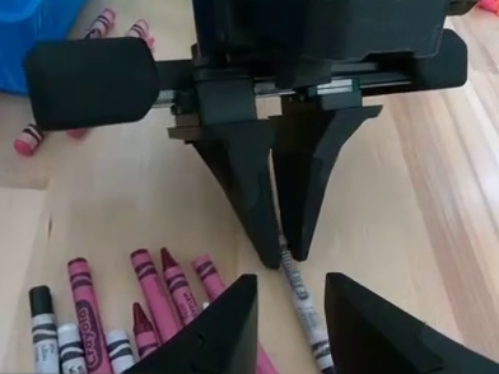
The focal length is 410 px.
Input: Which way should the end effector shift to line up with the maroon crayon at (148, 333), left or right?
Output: left
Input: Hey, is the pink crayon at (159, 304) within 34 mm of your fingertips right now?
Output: no
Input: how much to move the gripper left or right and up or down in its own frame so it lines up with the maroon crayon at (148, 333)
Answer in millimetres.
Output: 55 mm left, 47 mm down
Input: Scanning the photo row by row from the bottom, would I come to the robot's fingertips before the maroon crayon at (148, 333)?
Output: no
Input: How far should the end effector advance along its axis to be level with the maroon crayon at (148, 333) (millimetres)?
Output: 44 mm
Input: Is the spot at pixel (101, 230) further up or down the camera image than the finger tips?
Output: up
